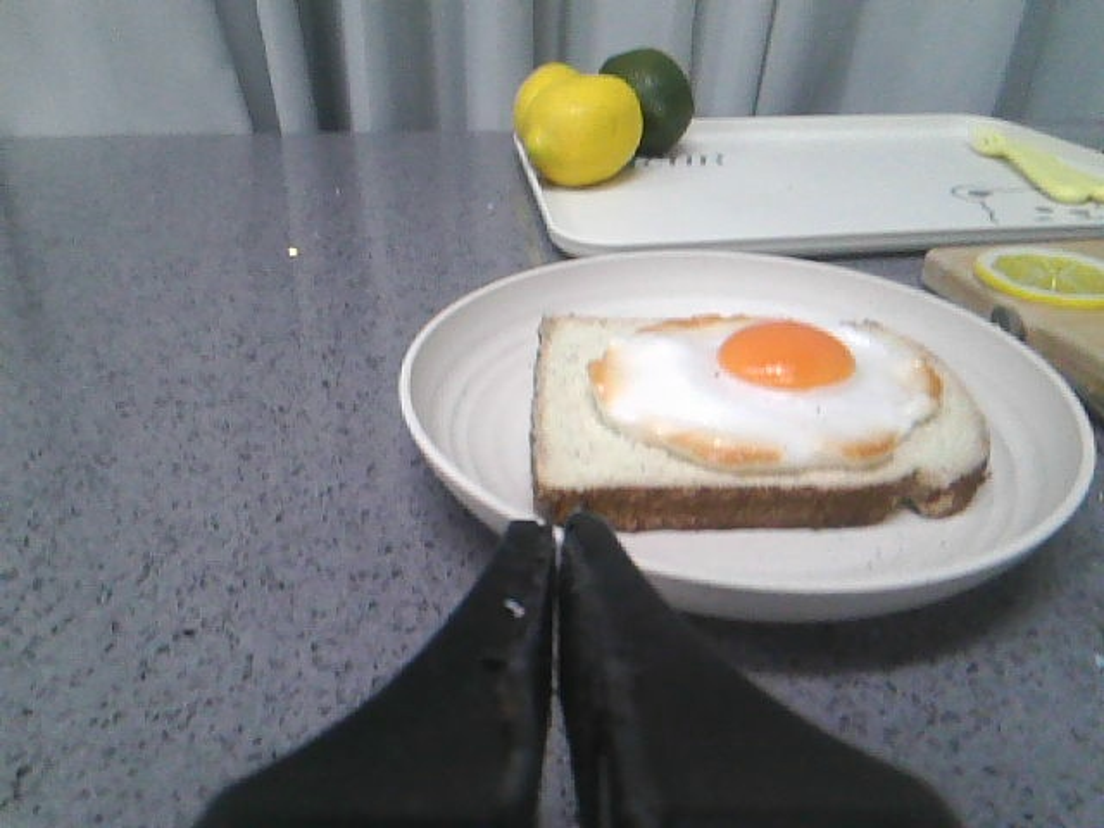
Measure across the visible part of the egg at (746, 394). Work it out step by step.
Real span ~ 10.6 cm
Edge pixels: (592, 394), (939, 394)
Apparent span = 939 - 592 = 347 px
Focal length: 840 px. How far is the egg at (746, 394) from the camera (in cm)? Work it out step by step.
Distance from the camera = focal length * real span / apparent span = 840 * 10.6 / 347 = 25.7 cm
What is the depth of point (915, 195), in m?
0.520
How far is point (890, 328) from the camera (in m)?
0.313
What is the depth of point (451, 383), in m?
0.281
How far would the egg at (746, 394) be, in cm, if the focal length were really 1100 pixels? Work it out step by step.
Distance from the camera = focal length * real span / apparent span = 1100 * 10.6 / 347 = 33.6 cm
